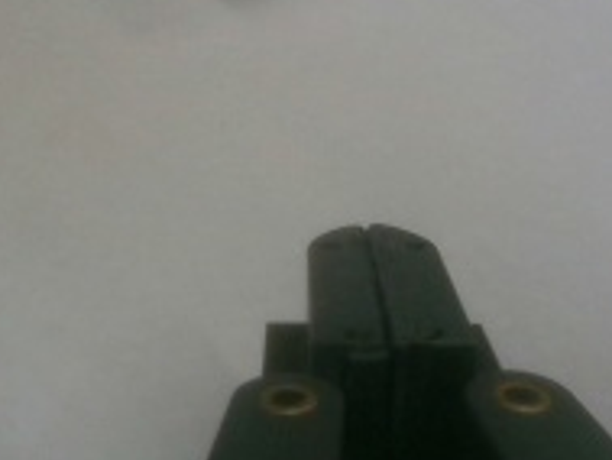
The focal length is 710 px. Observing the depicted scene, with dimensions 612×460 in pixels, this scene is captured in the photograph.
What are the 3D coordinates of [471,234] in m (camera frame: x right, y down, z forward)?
(0.041, 0.001, 0.176)

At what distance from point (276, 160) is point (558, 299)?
0.078 m

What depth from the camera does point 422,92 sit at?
0.662 ft

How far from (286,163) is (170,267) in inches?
1.65

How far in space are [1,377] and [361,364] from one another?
0.316 ft

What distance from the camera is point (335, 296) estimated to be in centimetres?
9.1

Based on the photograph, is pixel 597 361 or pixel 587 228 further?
pixel 587 228

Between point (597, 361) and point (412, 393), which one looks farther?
point (597, 361)

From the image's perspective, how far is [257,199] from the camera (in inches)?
6.93

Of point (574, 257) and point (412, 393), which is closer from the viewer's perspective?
point (412, 393)

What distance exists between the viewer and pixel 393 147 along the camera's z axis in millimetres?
189

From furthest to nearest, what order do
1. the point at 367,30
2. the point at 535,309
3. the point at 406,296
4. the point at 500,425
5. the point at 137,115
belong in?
the point at 367,30 → the point at 137,115 → the point at 535,309 → the point at 406,296 → the point at 500,425

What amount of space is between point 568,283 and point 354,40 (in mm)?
94

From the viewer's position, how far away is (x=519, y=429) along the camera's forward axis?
0.067 metres

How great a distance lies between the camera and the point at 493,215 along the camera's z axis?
0.590 ft

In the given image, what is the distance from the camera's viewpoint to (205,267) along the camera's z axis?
0.539 ft

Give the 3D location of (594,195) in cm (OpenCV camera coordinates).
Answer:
(7.6, -0.9, 18.6)

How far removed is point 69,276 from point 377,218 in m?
0.074

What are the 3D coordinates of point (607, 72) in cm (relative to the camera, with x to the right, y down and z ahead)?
(9.1, -4.7, 21.3)

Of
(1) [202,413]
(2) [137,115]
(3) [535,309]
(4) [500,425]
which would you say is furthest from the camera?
(2) [137,115]

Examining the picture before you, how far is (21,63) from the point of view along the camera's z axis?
19.5cm

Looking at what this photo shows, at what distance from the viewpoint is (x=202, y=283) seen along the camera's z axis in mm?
162

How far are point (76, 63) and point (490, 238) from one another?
122 mm
